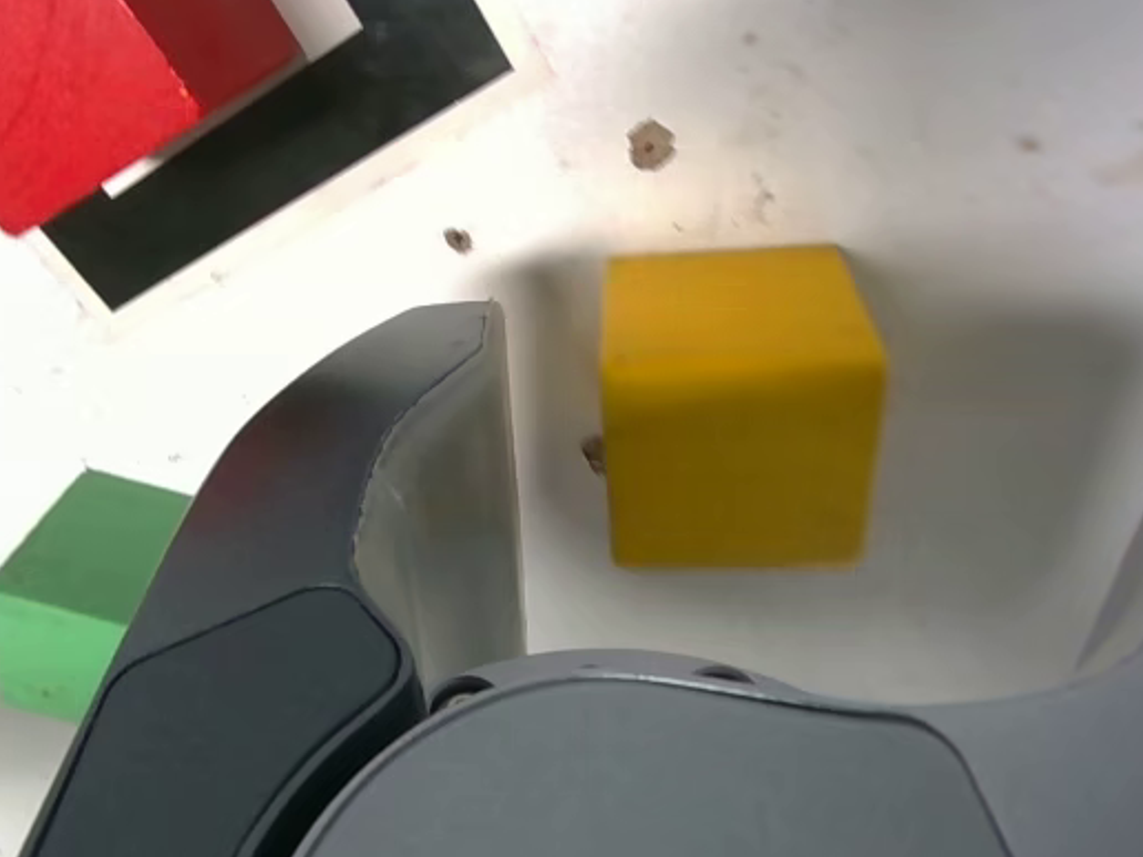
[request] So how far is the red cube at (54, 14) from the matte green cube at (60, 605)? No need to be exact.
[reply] About 12cm.
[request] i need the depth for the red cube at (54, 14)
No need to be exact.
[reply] It's about 11cm away.
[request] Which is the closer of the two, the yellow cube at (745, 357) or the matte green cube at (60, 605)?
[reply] Should be the yellow cube.
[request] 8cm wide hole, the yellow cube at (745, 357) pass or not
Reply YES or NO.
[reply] YES
